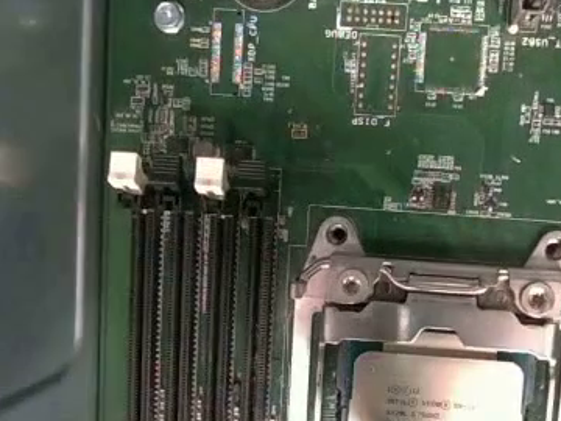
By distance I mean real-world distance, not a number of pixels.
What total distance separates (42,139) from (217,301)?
0.185ft

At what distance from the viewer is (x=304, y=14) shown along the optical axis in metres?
0.163

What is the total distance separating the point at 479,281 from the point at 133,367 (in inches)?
3.71

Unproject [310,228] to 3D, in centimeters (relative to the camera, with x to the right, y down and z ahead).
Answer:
(0.8, 0.5, 16.3)

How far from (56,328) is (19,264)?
0.90 inches

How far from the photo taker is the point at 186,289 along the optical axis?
166 millimetres

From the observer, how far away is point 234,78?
166mm

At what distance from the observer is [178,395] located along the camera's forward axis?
167 millimetres

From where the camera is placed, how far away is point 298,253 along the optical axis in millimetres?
163

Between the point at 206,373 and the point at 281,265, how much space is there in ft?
0.116

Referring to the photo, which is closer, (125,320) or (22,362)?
(22,362)

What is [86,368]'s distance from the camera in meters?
0.170

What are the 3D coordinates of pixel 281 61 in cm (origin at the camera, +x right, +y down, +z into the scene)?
(0.1, -3.8, 16.4)

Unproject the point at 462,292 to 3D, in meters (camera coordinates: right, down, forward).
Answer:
(0.046, 0.020, 0.150)

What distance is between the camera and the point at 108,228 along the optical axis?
17.1cm

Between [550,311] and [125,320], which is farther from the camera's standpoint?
[125,320]

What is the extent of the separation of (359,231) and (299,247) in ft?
0.053

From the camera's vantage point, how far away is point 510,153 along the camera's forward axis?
0.154m

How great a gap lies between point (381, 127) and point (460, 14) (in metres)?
0.034

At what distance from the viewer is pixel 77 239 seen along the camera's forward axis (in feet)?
0.544
